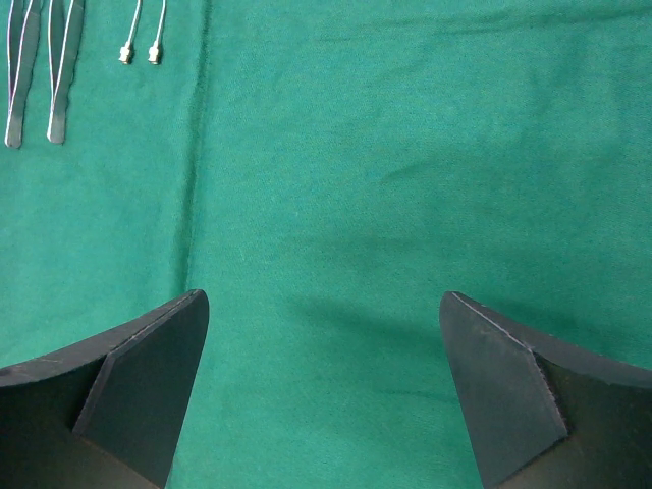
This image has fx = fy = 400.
Which way is the thin silver instrument near x=23, y=30 from the gripper, left or right? Tell me briefly.
=> Going by the photo, left.
Find the depth of the cloth near x=327, y=165. Round it. Answer in a sentence.
=> It's roughly 22 cm from the lens.
How far is the thin silver instrument near x=23, y=30 from where the picture was taken? Round it. Answer in a sentence.
=> I'd say 27 cm.
